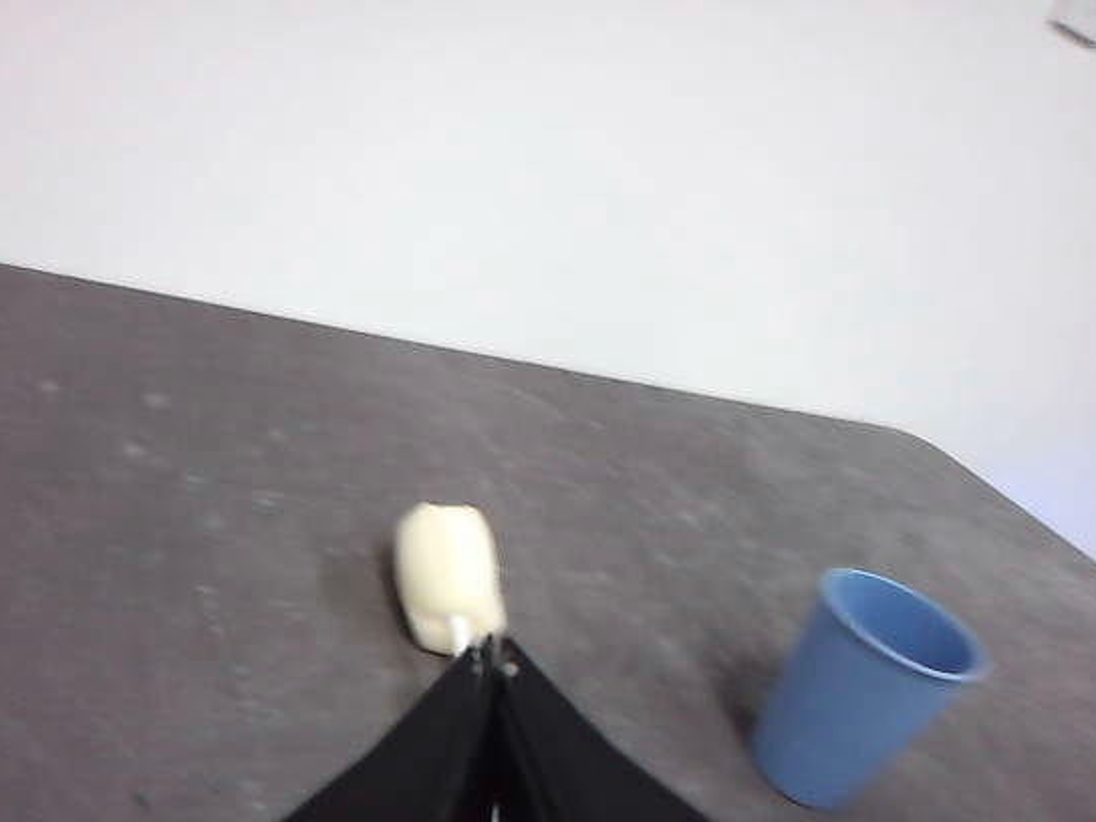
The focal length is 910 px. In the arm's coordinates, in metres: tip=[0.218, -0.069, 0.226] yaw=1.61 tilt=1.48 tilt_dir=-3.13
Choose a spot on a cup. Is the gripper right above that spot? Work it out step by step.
Cup: pixel (877, 663)
Spot straight below the gripper: below the picture
Offset right in the picture ≈ 0.224 m
Offset up in the picture ≈ 0.235 m
Picture right, in the arm's axes = (cos(yaw), sin(yaw)) = (cos(1.61), sin(1.61)) = (-0.039, 0.999)
Picture up, in the arm's axes = (-sin(yaw), cos(yaw)) = (-0.999, -0.039)
Move = offset right · picture right + offset up · picture up = 0.224 · (-0.039, 0.999) + 0.235 · (-0.999, -0.039) = (-0.244, 0.215) m
Goal = tip + move = (0.218, -0.069) + (-0.244, 0.215) = (-0.026, 0.146) m
Distance to move = √((-0.244)² + 0.215²) = 0.325 m
Lined up (within 0.02 m)? 0.325 ≥ 0.02, so no
